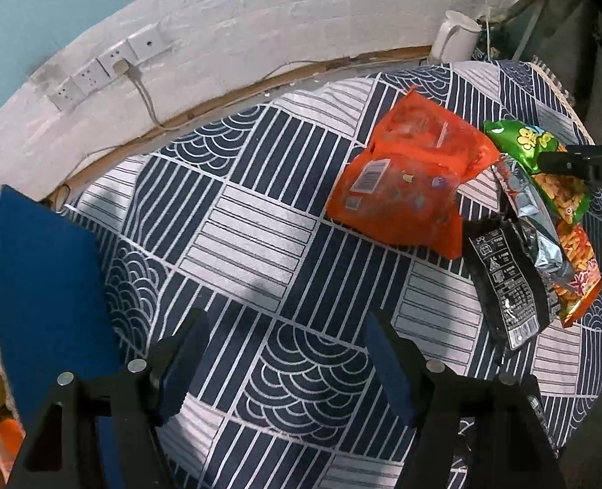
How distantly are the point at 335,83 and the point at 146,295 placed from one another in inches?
9.20

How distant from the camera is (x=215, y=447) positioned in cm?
13.2

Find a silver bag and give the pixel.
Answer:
(536, 226)

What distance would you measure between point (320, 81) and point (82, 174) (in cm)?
82.7

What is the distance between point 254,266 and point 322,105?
0.140 metres

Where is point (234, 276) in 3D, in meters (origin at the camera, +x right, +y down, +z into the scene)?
(-0.044, 0.021, 0.173)

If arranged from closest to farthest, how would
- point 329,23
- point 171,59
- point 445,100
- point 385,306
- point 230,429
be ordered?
point 230,429, point 385,306, point 445,100, point 171,59, point 329,23

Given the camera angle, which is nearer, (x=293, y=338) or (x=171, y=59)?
(x=293, y=338)

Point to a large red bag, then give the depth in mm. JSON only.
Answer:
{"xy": [409, 182], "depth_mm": 167}

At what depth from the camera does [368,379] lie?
0.522 ft

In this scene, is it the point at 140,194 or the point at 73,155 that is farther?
the point at 73,155

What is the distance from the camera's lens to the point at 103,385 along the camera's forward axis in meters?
0.059

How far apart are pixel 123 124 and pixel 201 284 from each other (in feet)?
2.346

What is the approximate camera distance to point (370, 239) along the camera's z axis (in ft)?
0.620

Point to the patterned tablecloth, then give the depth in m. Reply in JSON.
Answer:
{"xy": [252, 235], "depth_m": 0.183}

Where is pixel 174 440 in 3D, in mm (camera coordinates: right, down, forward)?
(-89, 143, 140)

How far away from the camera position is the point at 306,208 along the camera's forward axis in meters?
0.191

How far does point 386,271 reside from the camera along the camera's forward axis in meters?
0.183

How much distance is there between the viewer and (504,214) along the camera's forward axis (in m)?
0.174

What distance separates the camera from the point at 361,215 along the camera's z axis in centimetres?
17.6

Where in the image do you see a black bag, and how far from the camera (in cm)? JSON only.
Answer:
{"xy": [505, 283], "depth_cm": 15.0}
